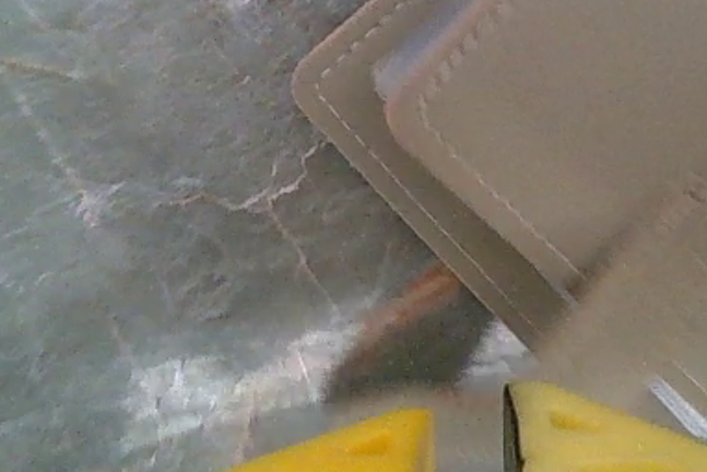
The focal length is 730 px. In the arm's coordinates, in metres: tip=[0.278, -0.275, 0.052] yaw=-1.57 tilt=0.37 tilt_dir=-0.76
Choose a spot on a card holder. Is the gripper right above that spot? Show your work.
Card holder: at (670, 58)
Where the gripper would land: (417, 312)
Gap right in the picture ≈ 0.033 m
Gap up in the picture ≈ 0.044 m
Picture right, in the arm's axes = (cos(yaw), sin(yaw)) = (cos(-1.57), sin(-1.57)) = (0.001, -1.000)
Picture up, in the arm's axes = (-sin(yaw), cos(yaw)) = (1.000, 0.001)
Move = gap right × picture right + gap up × picture up = 0.033 × (0.001, -1.000) + 0.044 × (1.000, 0.001) = (0.044, -0.033) m
New position = tip + move = (0.278, -0.275) + (0.044, -0.033) = (0.322, -0.308) m
Length of the move = √(0.044² + (-0.033)²) = 0.055 m
Lined up (within 0.02 m)? 0.055 ≥ 0.02, so no
